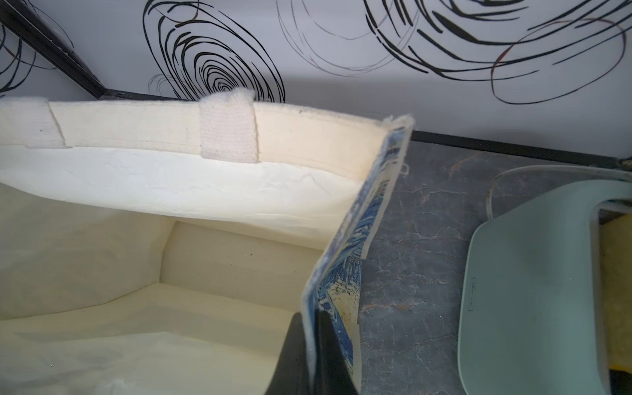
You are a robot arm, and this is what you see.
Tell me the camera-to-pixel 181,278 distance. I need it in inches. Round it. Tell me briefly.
13 inches.
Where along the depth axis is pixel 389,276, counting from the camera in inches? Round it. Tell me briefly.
It's 13 inches away.
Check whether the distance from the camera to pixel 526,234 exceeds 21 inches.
Nope
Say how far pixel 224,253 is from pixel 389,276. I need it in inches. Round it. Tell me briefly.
10 inches
